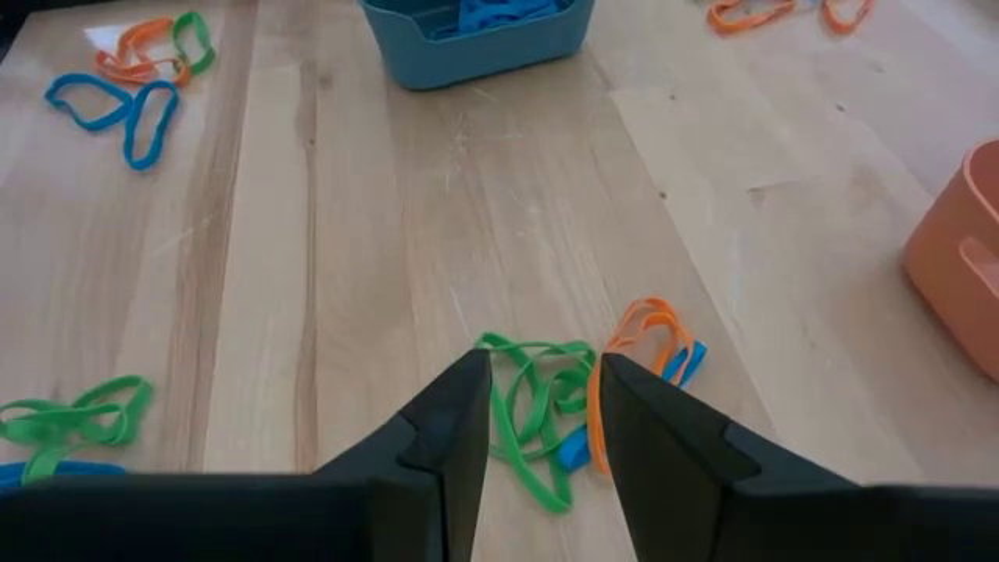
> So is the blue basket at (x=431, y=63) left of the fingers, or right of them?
left
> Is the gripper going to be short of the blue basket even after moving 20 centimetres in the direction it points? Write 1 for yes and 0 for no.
1
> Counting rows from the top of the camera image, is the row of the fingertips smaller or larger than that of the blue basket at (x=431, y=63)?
larger
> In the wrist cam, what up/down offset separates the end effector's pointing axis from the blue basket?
7.3 centimetres up
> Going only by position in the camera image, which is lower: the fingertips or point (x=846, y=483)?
point (x=846, y=483)
